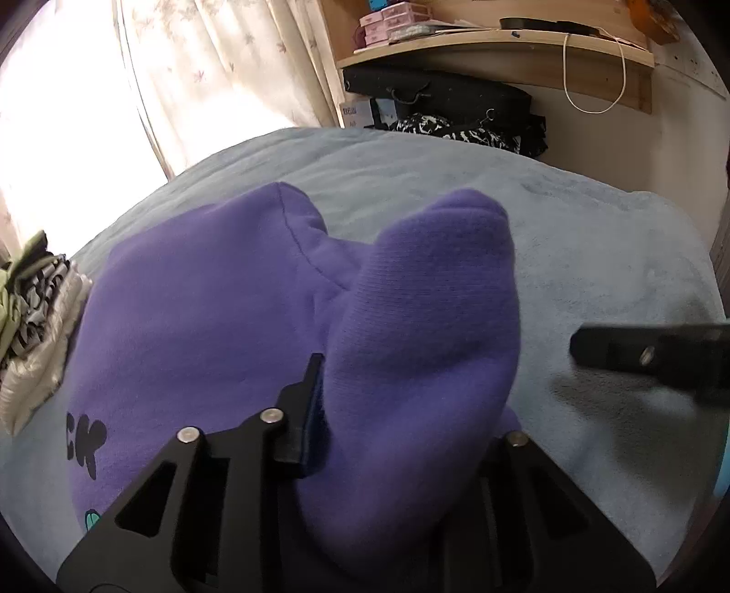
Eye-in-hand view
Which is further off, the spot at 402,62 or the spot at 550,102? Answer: the spot at 402,62
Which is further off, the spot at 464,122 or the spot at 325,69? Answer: the spot at 325,69
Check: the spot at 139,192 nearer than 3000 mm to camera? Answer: yes
